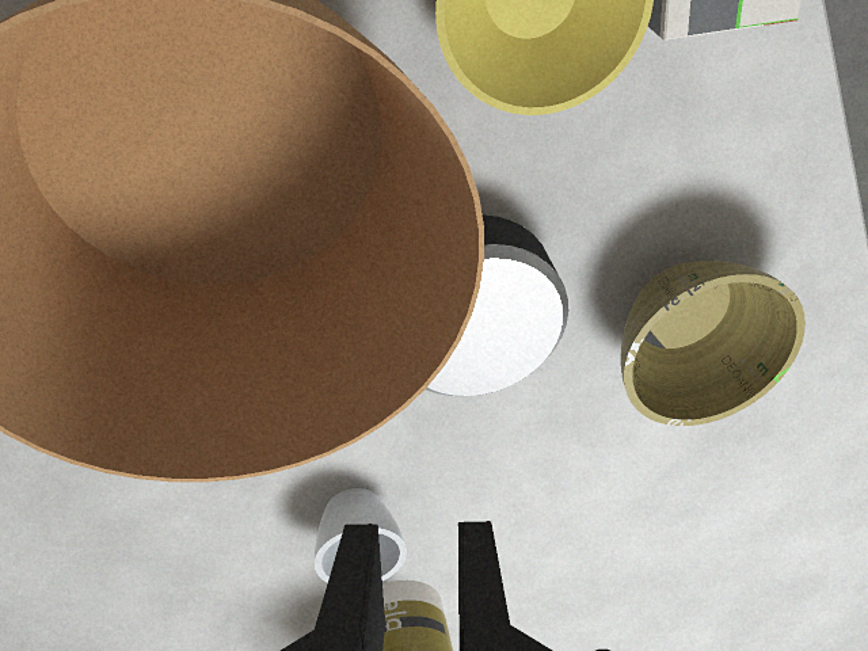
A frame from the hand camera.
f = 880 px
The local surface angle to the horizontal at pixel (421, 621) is 90°.
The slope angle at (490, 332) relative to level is 0°.
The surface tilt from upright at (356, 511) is 12°.
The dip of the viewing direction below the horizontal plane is 51°.
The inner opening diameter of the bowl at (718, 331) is 85 millimeters.
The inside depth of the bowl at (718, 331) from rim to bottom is 38 millimeters.
